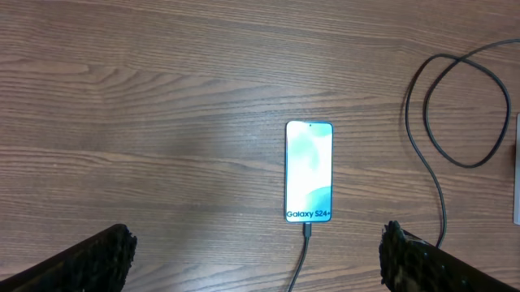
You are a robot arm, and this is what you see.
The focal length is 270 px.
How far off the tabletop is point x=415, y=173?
Around 0.0 centimeters.
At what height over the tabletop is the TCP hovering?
Around 31.4 centimeters.
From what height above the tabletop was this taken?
Around 40.8 centimeters.
